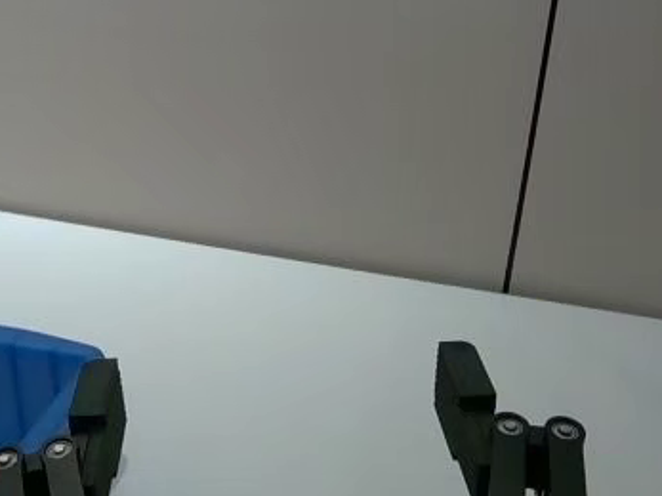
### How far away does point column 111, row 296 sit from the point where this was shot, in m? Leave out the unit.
0.548

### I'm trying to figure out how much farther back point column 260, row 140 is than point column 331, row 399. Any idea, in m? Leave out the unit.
0.116

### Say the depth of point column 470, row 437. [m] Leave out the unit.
0.154

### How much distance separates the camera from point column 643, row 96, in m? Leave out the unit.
0.517

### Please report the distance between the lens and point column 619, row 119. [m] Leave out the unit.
0.527

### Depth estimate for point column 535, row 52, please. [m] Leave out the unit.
0.516

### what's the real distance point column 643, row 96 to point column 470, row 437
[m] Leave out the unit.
0.430

